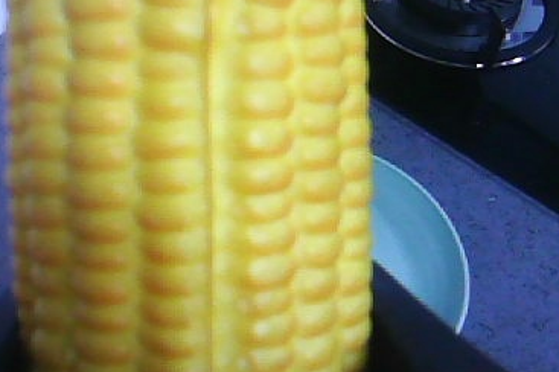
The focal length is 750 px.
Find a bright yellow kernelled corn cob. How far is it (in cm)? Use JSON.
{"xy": [189, 174], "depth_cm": 8.5}
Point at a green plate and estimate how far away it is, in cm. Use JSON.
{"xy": [416, 238], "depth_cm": 48.3}
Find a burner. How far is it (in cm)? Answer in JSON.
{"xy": [454, 2], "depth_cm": 60.9}
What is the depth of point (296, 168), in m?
0.090
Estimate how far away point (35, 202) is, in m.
0.090
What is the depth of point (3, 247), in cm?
48.9
